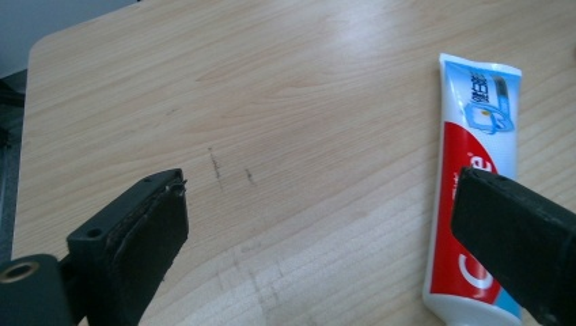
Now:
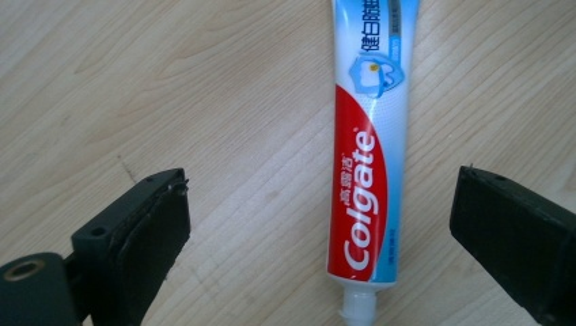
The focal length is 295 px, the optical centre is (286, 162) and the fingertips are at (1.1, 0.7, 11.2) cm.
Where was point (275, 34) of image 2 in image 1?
[382, 86]
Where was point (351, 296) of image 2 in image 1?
out of view
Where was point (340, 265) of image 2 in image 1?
[452, 282]
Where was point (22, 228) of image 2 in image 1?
[87, 191]
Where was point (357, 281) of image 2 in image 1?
[477, 302]
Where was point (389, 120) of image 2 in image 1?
[504, 154]
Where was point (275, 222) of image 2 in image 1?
[359, 240]
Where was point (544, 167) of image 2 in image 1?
out of view
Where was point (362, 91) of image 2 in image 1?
[476, 126]
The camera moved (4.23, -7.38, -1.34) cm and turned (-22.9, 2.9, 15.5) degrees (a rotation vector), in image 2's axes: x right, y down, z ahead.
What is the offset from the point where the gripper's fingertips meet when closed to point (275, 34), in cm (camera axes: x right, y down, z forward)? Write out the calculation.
Match in image 1: (382, 86)
Lens distortion: small
Corrected for the turn = (382, 86) rotated by (22.9, -2.9, -15.5) degrees = (339, -88)
Parallax in y = -88 - 34 = -122 px
Pixels from centre = -88 - 162 = -250 px
Depth = (focal length · move down - pixels from centre · move ahead) / parallax = (295 · (-7.38) - (-250) · (-1.34)) / (-122) = (-2177.1 - 335) / (-122) = -2512.1 / (-122) = 20.6 cm
Right of the camera = (x - centre x) · depth / focal length = (275 - 286) · 20.6 / 295 = -0.8 cm
Down from the camera = (y - centre y) · depth / focal length = (34 - 162) · 20.6 / 295 = -8.9 cm
Offset = (right, down, depth) - fingertips = (-0.8, -8.9, 20.6) - (1.1, 0.7, 11.2) = (-1.9, -9.6, 9.4) cm
Between the fingers? no
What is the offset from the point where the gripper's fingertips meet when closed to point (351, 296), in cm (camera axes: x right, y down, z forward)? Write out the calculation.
Match in image 1: out of view, so can't triangulate
Depth ≈ 15.1 cm
Right of the camera = (x - centre x) · depth / focal length = (351 - 286) · 15.1 / 295 = 3.3 cm
Down from the camera = (y - centre y) · depth / focal length = (296 - 162) · 15.1 / 295 = 6.9 cm
Offset = (right, down, depth) - fingertips = (3.3, 6.9, 15.1) - (1.1, 0.7, 11.2) = (2.2, 6.2, 3.9) cm
Between the fingers? no
